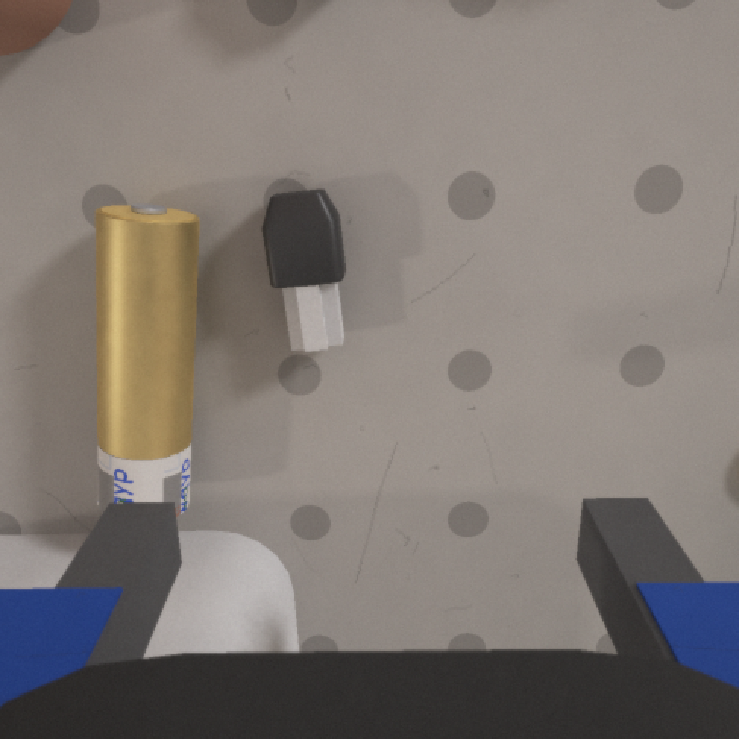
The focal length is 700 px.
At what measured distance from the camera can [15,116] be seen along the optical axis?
0.152m

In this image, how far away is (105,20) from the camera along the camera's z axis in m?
0.145

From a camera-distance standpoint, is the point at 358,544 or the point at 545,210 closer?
the point at 545,210

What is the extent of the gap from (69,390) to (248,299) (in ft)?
0.168

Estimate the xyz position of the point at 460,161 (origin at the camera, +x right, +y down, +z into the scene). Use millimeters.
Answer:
(20, -45, 153)

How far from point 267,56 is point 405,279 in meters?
0.056

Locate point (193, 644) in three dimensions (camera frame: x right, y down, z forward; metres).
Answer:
(-0.036, 0.057, 0.146)

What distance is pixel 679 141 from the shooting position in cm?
15.0

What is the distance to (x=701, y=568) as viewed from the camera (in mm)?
186

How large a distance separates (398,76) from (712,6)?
0.065 metres

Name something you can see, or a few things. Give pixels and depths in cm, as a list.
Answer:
- battery (144, 352): 14.8 cm
- plug (307, 266): 14.8 cm

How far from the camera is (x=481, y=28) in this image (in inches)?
5.66

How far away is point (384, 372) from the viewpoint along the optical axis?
17.0cm

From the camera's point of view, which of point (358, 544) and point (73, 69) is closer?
point (73, 69)

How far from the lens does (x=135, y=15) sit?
0.475ft

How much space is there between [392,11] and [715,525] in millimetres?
147

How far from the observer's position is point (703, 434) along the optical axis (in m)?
0.173
